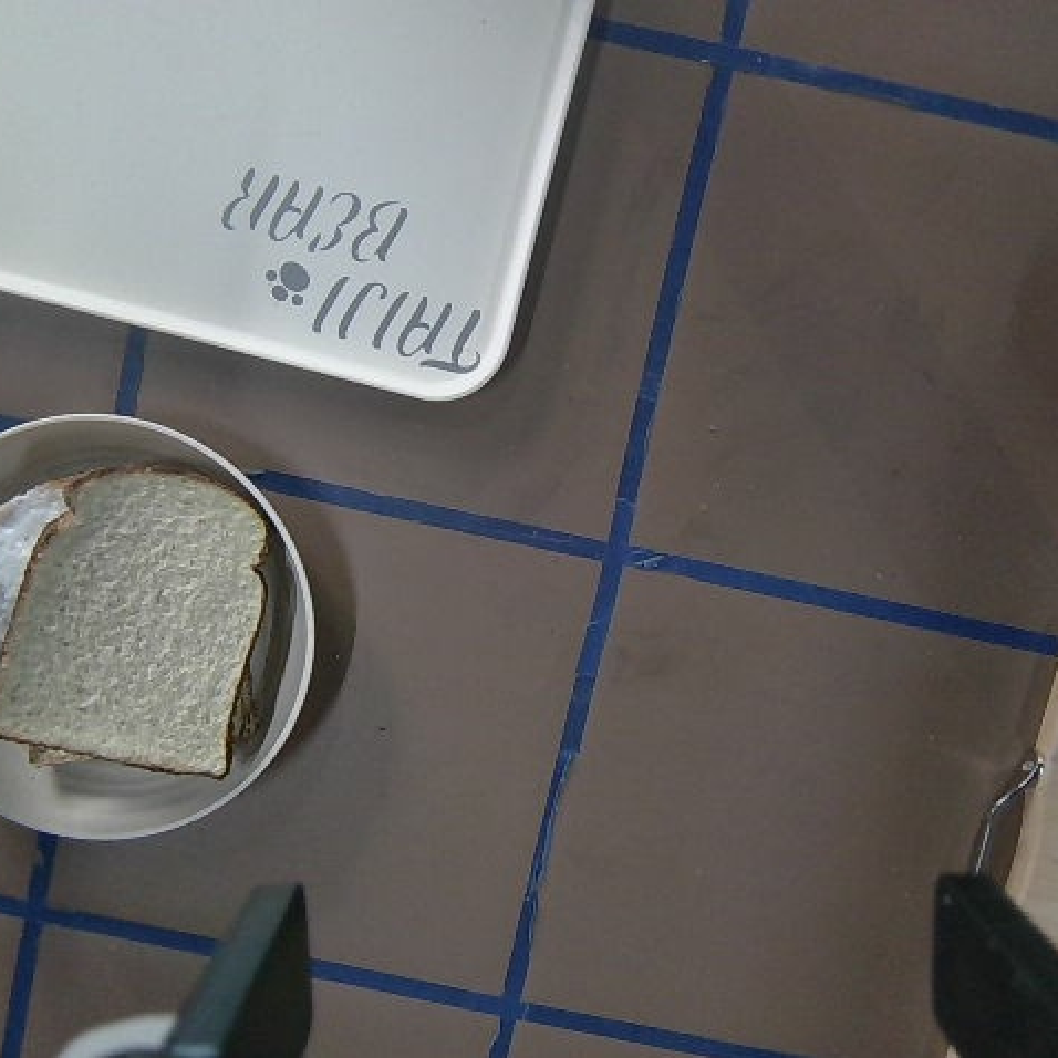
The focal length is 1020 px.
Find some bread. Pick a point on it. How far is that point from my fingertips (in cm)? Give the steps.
Where the fingertips would meet: pixel (615, 909), depth ≈ 16.0 cm
Bread: pixel (142, 598), depth ≈ 47.2 cm
Forward = object depth − fingertip depth = 47.2 − 16.0 = 31.2 cm
Right of the fingertips ≈ -19.7 cm
Down from the fingertips ≈ -2.6 cm
Distance = √(forward² + right² + down²) = √(31.2² + (-19.7)² + (-2.6)²) = 37.0 cm
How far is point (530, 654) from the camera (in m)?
0.504
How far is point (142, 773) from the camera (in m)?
0.508
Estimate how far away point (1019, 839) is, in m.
0.508
